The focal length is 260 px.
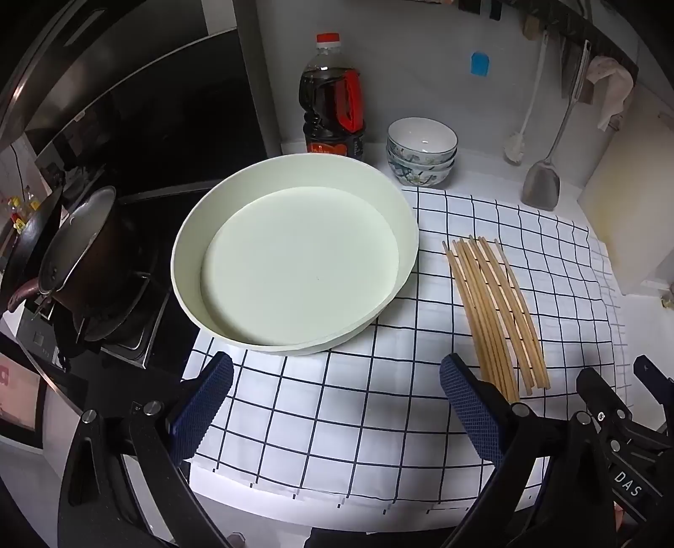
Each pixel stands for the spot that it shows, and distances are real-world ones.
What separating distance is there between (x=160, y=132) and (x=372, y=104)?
40.3cm

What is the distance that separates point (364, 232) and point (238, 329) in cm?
20.0

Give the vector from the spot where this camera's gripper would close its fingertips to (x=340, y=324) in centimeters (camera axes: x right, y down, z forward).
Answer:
(0.4, 1.0, 14.1)

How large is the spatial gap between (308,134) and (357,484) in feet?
1.51

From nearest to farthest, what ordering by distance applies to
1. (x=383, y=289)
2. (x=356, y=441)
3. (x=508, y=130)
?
(x=356, y=441) < (x=383, y=289) < (x=508, y=130)

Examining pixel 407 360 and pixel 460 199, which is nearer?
pixel 407 360

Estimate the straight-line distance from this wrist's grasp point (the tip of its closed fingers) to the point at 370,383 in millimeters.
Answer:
150

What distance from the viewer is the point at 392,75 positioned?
32.4 centimetres

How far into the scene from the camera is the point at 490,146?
0.40 meters

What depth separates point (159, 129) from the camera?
1.121 feet

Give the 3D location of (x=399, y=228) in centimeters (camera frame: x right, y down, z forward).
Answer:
(7.7, -6.7, 31.0)

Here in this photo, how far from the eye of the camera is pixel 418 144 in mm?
365

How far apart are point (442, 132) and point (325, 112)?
195mm

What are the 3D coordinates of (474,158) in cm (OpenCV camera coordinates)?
(27.6, -24.9, 42.3)

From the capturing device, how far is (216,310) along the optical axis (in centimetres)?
28.5

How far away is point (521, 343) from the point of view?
0.863ft

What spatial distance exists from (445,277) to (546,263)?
20.4 centimetres

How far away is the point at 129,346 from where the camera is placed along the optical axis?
28.1 cm

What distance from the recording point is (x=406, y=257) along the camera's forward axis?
0.904 feet

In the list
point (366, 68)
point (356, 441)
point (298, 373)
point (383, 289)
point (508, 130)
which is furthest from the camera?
point (508, 130)

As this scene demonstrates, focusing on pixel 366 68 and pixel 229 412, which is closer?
pixel 229 412

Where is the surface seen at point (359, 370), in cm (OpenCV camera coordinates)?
(2.4, 9.5, 26.6)

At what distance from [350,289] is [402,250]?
0.08 meters

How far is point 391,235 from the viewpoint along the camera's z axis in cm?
33.2

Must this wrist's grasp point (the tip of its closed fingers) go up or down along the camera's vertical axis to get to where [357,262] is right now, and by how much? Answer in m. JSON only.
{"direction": "up", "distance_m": 0.059}

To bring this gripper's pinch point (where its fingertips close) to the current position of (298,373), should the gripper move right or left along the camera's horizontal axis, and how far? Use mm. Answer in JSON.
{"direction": "left", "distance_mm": 42}

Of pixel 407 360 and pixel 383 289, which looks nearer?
pixel 407 360
